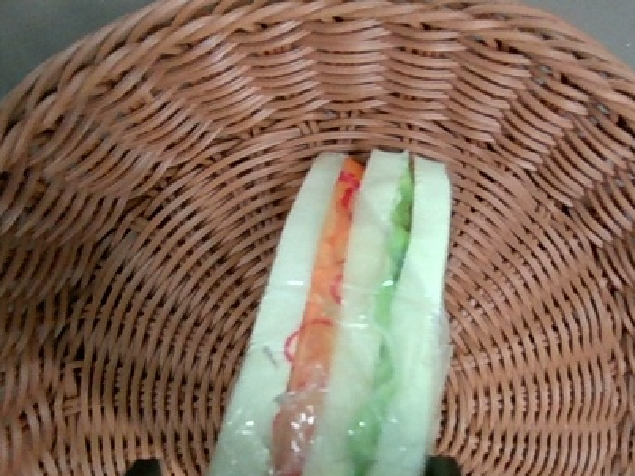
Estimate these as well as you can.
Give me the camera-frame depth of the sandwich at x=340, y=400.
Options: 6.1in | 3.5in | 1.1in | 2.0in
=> 6.1in
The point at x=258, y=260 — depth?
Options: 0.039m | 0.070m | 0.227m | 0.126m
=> 0.227m
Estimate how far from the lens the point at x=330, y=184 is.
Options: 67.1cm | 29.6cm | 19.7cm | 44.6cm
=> 19.7cm
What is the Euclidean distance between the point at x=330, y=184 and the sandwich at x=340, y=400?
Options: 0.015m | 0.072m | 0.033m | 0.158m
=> 0.072m
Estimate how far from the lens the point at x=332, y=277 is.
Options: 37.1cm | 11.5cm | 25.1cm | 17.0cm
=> 17.0cm
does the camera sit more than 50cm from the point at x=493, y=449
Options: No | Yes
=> No
